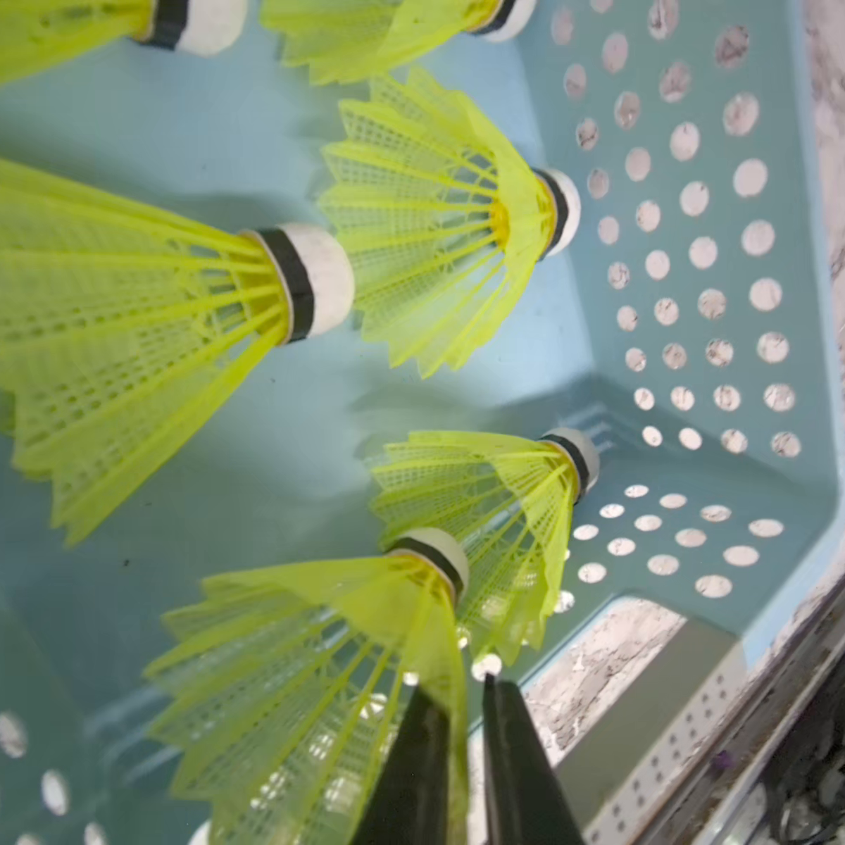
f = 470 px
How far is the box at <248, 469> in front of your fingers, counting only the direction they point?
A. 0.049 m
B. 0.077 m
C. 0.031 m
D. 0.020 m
A
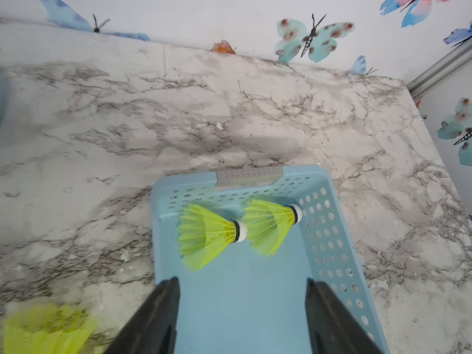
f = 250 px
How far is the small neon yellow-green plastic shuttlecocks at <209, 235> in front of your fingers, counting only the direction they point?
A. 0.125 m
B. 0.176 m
A
